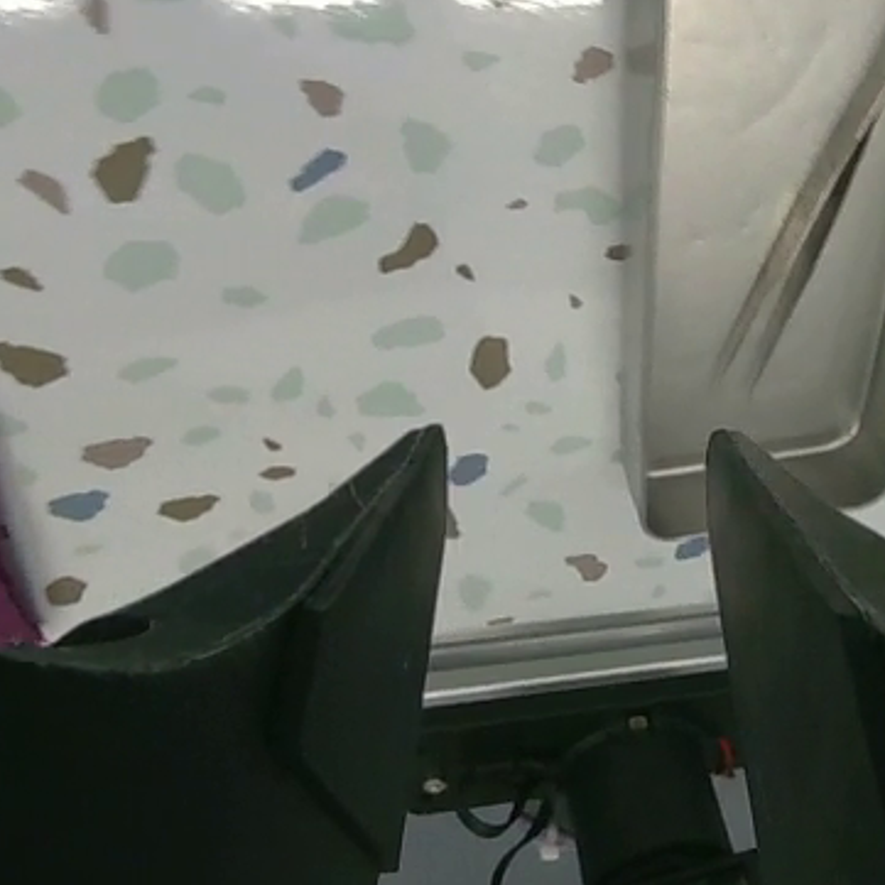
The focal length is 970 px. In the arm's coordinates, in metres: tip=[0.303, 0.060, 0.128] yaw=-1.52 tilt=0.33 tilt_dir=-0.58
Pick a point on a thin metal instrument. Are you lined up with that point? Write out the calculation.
Thin metal instrument: pixel (812, 214)
Spot straight below the gripper: (485, 134)
Gap right in the picture ≈ 0.093 m
Gap up in the picture ≈ -0.033 m
Picture right, in the arm's axes = (cos(yaw), sin(yaw)) = (cos(-1.52), sin(-1.52)) = (0.051, -0.999)
Picture up, in the arm's axes = (-sin(yaw), cos(yaw)) = (0.999, 0.051)
Move = gap right × picture right + gap up × picture up = 0.093 × (0.051, -0.999) + (-0.033) × (0.999, 0.051) = (-0.028, -0.095) m
New position = tip + move = (0.303, 0.060) + (-0.028, -0.095) = (0.275, -0.035) m
Length of the move = √((-0.028)² + (-0.095)²) = 0.099 m
Lined up (within 0.02 m)? 0.099 ≥ 0.02, so no
